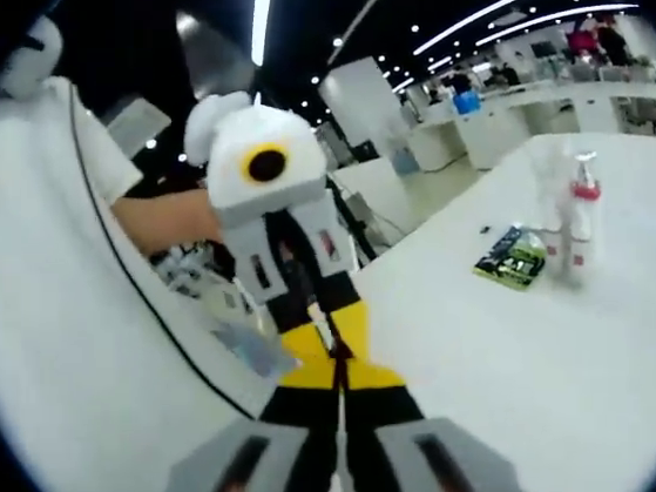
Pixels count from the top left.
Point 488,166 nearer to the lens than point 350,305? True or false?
false

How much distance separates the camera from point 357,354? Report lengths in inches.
4.9 inches

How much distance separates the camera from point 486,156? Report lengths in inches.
90.9 inches

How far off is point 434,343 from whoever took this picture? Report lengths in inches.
11.3 inches

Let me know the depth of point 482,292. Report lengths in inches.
12.0 inches

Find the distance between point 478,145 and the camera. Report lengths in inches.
90.8 inches

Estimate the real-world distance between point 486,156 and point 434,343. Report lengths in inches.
114.0 inches

